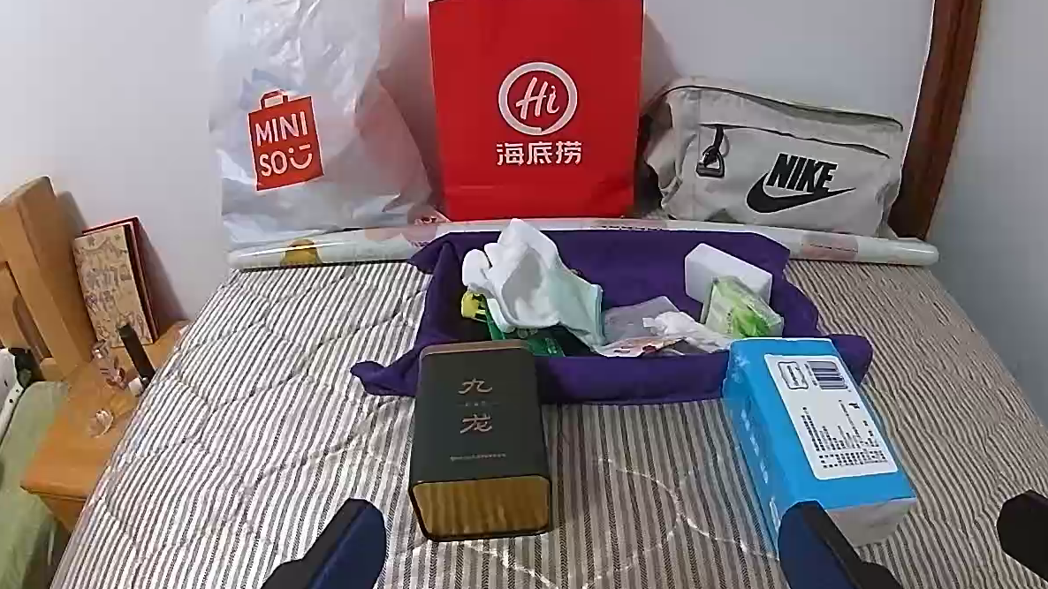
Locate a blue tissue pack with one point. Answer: (820, 426)
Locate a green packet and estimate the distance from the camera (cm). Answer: (737, 306), 44.3 cm
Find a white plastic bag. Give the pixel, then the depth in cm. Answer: (299, 117), 46.2 cm
